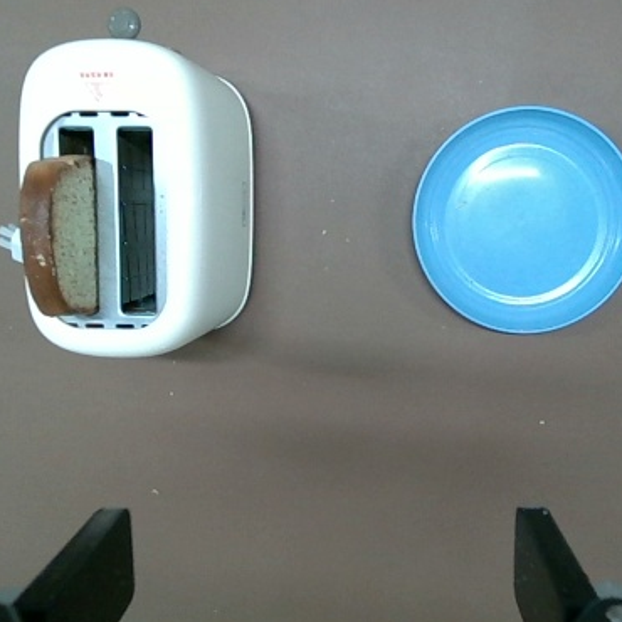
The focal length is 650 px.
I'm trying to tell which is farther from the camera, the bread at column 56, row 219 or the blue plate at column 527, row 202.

the blue plate

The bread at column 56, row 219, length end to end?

around 9.7 cm

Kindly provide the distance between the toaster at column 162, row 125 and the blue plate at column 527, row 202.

around 31.6 cm

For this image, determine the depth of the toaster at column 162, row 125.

around 43.9 cm

